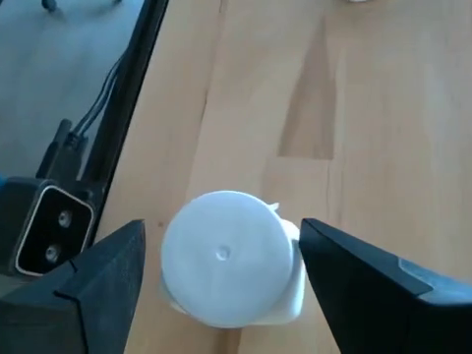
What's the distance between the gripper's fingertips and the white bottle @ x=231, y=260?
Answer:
1.7cm
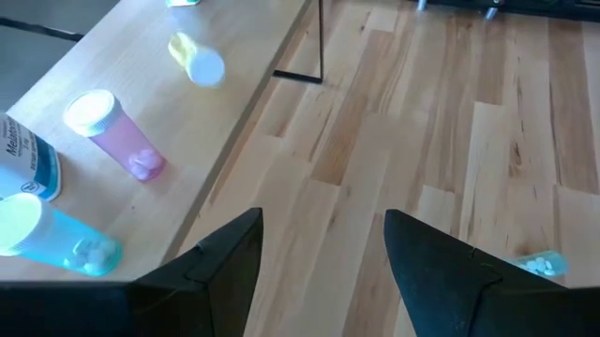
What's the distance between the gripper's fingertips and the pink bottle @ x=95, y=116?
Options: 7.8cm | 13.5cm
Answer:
13.5cm
